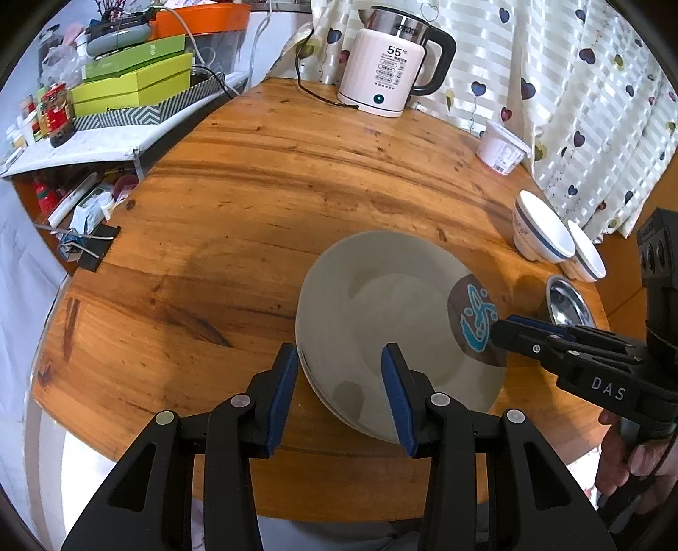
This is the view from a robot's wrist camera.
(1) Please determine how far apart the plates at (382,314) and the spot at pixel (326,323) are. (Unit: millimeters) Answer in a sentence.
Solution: The straight-line distance between the plates at (382,314) and the spot at pixel (326,323) is 36 mm.
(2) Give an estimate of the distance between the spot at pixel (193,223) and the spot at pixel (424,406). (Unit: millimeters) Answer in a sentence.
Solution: The distance from the spot at pixel (193,223) to the spot at pixel (424,406) is 216 mm.
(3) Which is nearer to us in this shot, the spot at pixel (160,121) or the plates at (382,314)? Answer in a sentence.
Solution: Of the plates at (382,314) and the spot at pixel (160,121), the one nearer the lens is the plates at (382,314).
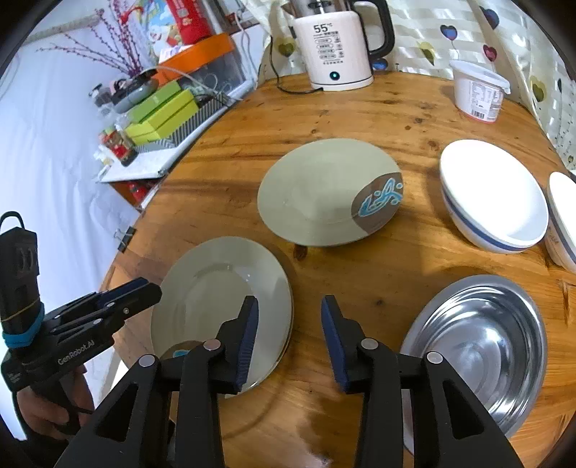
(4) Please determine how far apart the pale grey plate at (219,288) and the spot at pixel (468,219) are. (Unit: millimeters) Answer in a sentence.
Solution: The straight-line distance between the pale grey plate at (219,288) and the spot at pixel (468,219) is 216 mm.
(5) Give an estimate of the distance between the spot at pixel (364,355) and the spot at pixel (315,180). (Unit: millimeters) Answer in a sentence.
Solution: The distance from the spot at pixel (364,355) to the spot at pixel (315,180) is 196 mm.
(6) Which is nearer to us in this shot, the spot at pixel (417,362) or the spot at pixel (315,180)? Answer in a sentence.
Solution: Of the spot at pixel (315,180) and the spot at pixel (417,362), the one nearer the lens is the spot at pixel (417,362).
